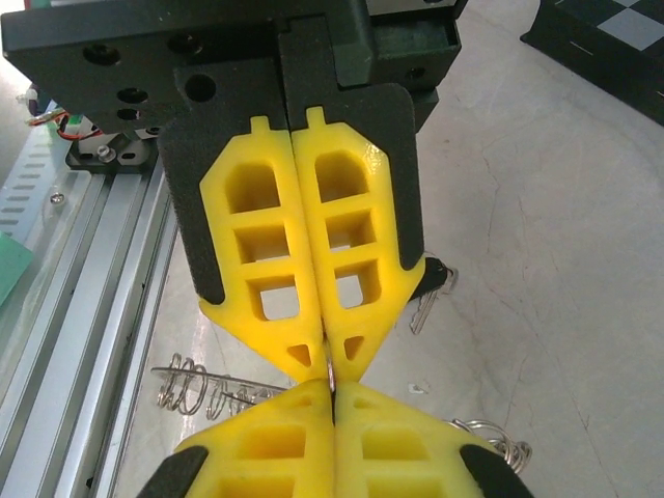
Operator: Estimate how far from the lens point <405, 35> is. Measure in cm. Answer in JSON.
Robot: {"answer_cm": 11}
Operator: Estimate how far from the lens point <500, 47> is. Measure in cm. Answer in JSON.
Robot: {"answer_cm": 38}
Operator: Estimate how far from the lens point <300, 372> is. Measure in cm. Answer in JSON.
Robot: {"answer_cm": 9}
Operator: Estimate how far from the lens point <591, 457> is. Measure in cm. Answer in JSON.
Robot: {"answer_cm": 21}
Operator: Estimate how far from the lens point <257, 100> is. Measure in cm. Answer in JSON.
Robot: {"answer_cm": 8}
